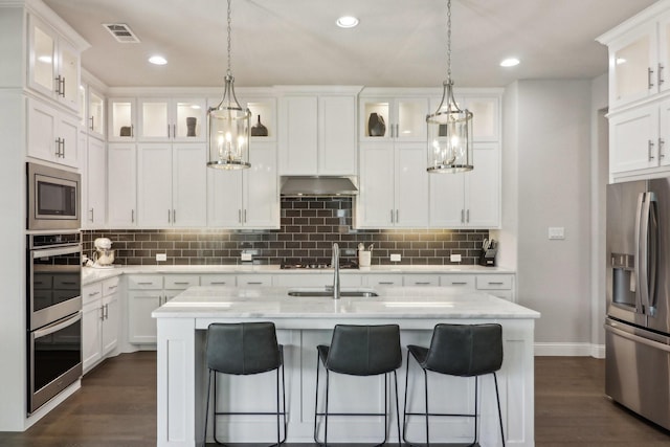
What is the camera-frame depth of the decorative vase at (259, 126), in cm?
497.7
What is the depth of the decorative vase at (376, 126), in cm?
497.3
